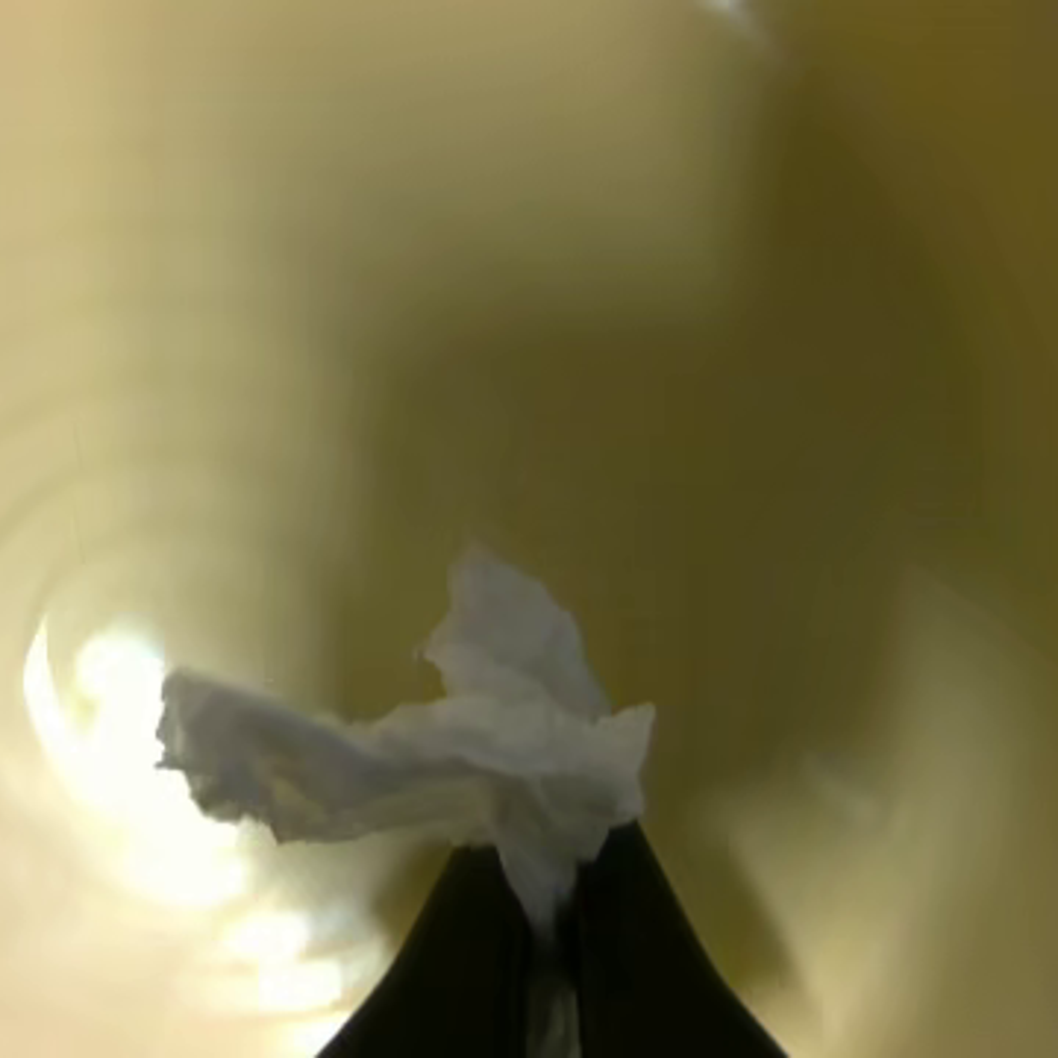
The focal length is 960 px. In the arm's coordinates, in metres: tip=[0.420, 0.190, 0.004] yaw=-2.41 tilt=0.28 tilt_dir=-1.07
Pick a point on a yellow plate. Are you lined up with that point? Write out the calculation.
Yellow plate: pixel (160, 307)
Spot straight below the gripper: (525, 835)
Offset right in the picture ~ -0.036 m
Offset up in the picture ~ 0.055 m
Picture right, in the arm's axes = (cos(yaw), sin(yaw)) = (cos(-2.41), sin(-2.41)) = (-0.744, -0.668)
Picture up, in the arm's axes = (-sin(yaw), cos(yaw)) = (0.668, -0.744)
Move = offset right * picture right + offset up * picture up = -0.036 * (-0.744, -0.668) + 0.055 * (0.668, -0.744) = (0.064, -0.017) m
Target = tip + move = (0.420, 0.190) + (0.064, -0.017) = (0.484, 0.173) m
Length of the move = sqrt(0.064**2 + (-0.017)**2) = 0.066 m
Lined up (within 0.02 m)? 0.066 >= 0.02, so no
